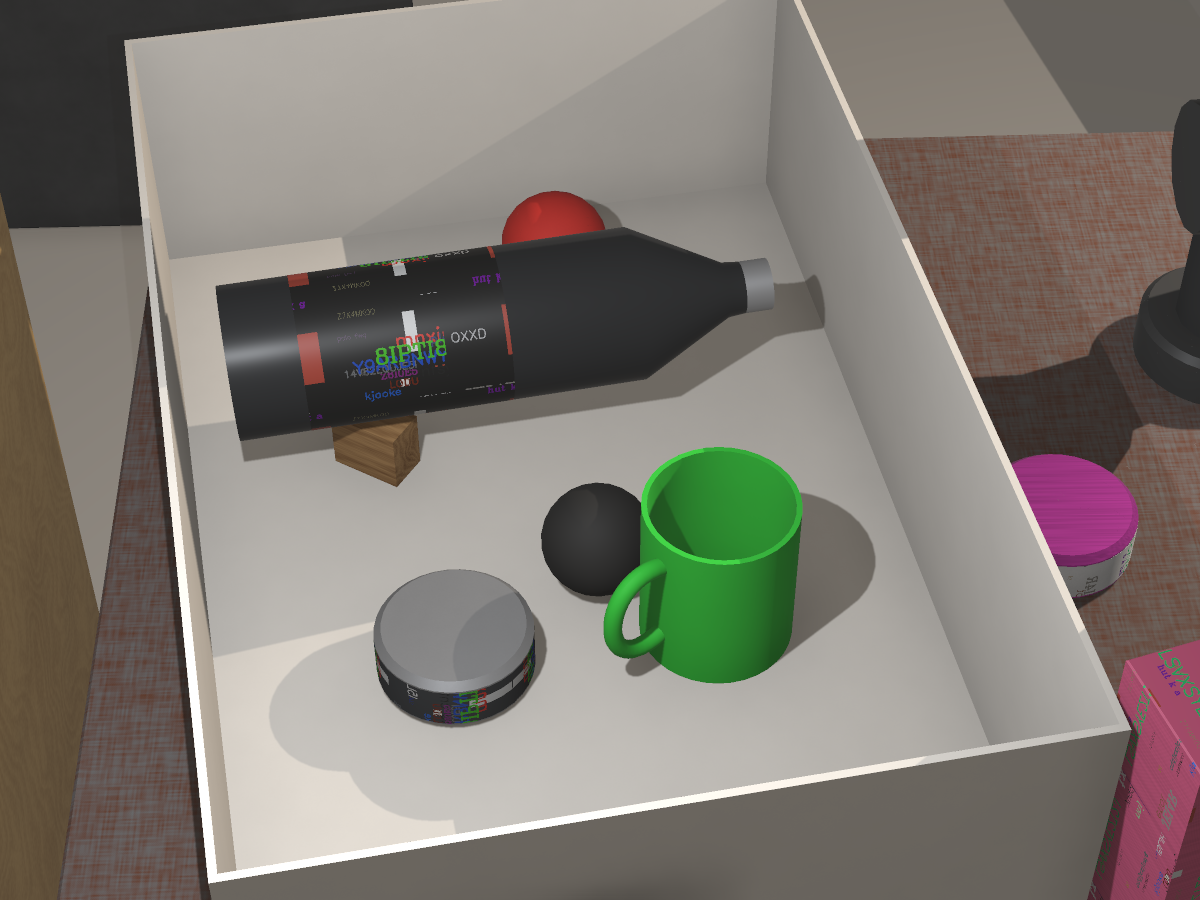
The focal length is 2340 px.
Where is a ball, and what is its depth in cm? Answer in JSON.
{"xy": [593, 538], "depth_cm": 124.9}
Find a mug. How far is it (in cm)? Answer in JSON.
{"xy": [709, 597], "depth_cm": 119.9}
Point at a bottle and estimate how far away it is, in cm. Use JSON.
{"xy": [470, 327], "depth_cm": 128.2}
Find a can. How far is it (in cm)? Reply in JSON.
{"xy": [454, 646], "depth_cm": 122.1}
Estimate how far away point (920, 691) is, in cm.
124.4
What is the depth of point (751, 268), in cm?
133.4
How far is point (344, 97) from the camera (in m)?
1.430
